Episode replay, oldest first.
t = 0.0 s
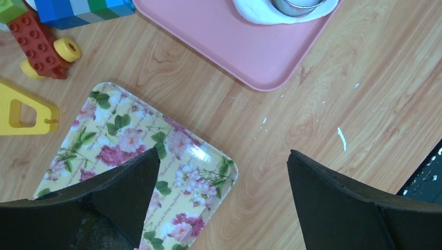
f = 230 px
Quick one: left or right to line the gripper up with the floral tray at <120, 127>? left
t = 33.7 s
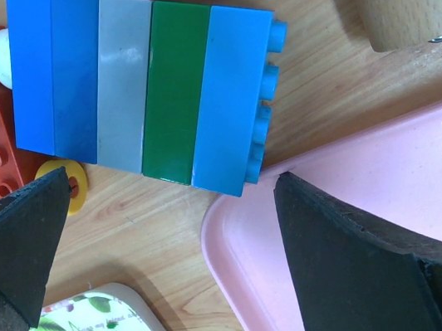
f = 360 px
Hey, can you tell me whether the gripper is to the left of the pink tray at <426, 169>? yes
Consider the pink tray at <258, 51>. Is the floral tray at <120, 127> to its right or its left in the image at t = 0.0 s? left
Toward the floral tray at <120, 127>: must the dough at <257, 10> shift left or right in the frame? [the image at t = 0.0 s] left
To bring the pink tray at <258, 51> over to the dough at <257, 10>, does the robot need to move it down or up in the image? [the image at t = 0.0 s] up
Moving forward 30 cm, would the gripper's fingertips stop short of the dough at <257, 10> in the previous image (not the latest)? no
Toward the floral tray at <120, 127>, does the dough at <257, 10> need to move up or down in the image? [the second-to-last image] down
